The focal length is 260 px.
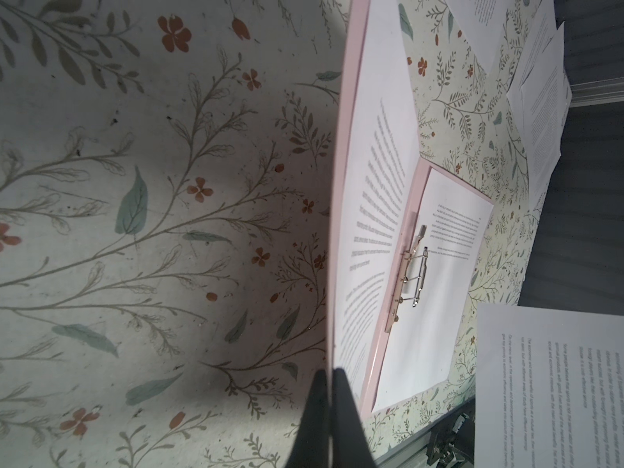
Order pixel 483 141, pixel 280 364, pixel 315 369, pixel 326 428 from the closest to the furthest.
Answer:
pixel 326 428, pixel 280 364, pixel 315 369, pixel 483 141

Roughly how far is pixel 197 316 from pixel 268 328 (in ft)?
0.194

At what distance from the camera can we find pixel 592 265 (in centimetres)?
59.5

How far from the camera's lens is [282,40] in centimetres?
18.3

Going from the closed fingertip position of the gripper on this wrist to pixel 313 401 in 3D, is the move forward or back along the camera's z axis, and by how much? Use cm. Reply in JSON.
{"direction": "back", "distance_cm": 1.7}

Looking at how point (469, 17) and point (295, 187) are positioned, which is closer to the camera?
point (295, 187)

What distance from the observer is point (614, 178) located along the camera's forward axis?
58.4 cm

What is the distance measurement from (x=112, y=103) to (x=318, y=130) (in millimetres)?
130

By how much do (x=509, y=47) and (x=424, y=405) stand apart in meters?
0.543

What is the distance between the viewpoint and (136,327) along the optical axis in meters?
0.166

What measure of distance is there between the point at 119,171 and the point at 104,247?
0.129 ft

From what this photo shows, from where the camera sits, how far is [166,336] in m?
0.177

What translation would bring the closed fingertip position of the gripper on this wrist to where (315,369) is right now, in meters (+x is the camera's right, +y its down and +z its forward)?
(-0.001, 0.075, 0.168)

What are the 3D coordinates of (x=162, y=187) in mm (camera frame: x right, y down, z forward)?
(-87, -26, 160)

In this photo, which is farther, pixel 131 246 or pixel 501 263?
pixel 501 263

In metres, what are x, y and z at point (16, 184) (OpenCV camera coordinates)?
(-0.133, -0.021, 0.128)

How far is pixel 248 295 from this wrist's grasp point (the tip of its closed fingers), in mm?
123

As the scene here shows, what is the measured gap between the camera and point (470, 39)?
12.33 inches

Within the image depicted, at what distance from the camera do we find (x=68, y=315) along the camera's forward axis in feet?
0.482

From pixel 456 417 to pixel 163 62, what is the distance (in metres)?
0.673

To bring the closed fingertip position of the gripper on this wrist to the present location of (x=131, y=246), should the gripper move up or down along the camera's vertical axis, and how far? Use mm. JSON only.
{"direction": "up", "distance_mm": 44}

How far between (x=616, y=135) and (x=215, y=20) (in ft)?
2.988

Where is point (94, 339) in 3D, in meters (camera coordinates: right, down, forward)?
(-0.121, 0.055, 0.155)

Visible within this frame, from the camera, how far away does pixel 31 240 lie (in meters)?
0.134

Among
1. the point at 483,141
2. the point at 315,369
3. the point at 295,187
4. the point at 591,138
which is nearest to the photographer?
the point at 295,187

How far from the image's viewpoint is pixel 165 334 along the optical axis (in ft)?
0.578

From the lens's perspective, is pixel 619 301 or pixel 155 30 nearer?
pixel 155 30
